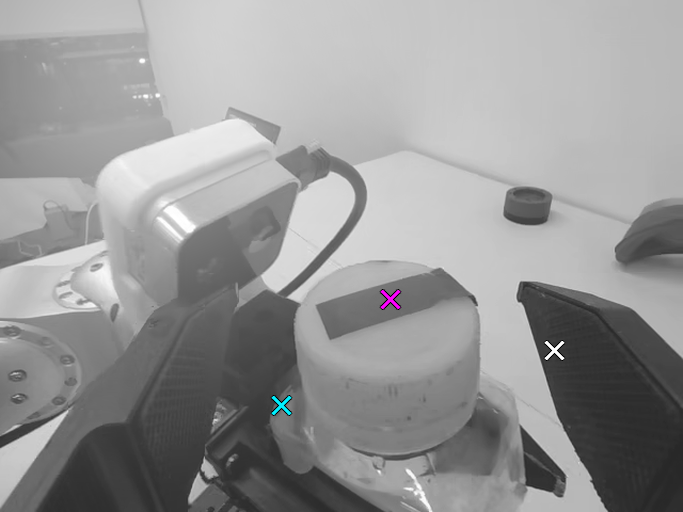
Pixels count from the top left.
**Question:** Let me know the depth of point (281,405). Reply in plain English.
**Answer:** The camera is 12.0 cm from point (281,405).

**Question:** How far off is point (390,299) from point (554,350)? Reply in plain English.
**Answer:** approx 3.6 cm

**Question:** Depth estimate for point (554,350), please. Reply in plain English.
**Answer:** Its depth is about 8.7 cm.

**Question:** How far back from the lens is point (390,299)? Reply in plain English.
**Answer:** The depth is 9.2 cm.

